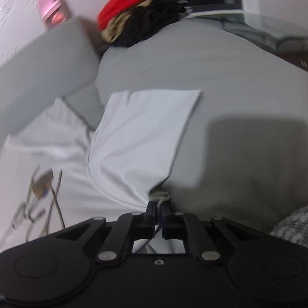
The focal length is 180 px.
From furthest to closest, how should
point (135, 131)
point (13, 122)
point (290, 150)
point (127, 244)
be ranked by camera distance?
1. point (13, 122)
2. point (135, 131)
3. point (290, 150)
4. point (127, 244)

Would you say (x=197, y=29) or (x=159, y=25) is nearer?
(x=197, y=29)

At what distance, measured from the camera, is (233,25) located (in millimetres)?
471

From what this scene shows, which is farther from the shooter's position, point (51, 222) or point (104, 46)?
point (104, 46)

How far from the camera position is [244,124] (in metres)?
0.14

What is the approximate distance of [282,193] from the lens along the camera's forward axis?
0.10m

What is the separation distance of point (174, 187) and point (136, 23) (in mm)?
398

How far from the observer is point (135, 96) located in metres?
0.24

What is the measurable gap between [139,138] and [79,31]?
1.597ft

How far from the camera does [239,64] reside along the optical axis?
176mm

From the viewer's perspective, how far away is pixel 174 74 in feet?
0.73

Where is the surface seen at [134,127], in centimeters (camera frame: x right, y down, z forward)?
(-2.4, -3.2, 21.2)

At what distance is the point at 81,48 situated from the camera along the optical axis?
448 mm

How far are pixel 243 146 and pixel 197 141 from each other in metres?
0.04

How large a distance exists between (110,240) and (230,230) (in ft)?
0.19

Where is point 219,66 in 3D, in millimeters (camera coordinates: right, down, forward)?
(79, -109, 188)

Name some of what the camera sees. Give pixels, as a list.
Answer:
- pink phone (54, 14)

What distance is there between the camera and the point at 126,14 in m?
0.34
